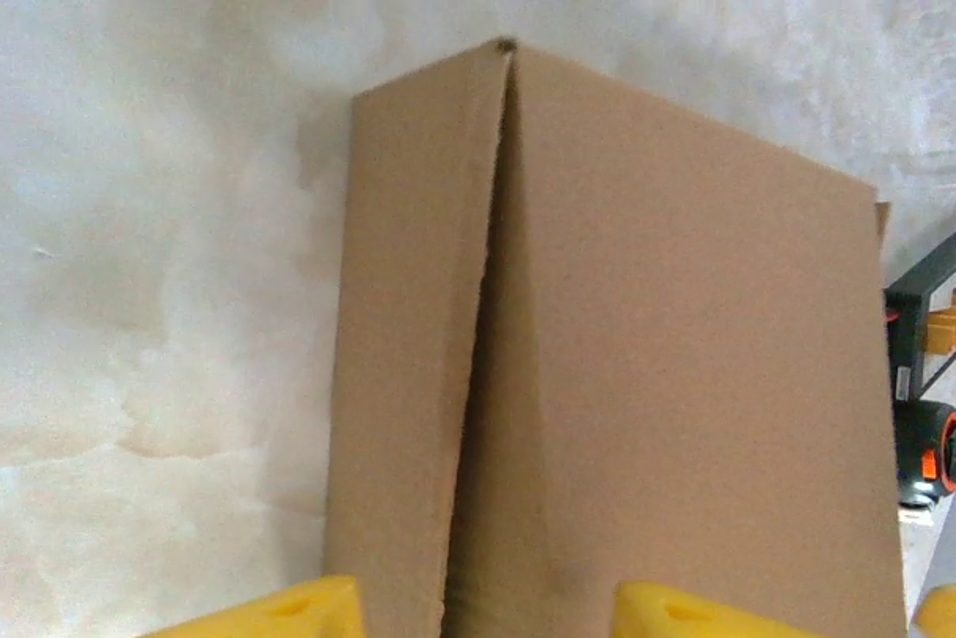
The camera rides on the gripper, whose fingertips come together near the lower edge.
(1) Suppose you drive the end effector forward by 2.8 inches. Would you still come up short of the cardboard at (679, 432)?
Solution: No
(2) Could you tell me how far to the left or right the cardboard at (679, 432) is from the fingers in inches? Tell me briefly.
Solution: For the cardboard at (679, 432): 1.5 inches right.
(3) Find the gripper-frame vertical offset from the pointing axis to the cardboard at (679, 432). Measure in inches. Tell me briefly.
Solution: Approximately 0.4 inches up.
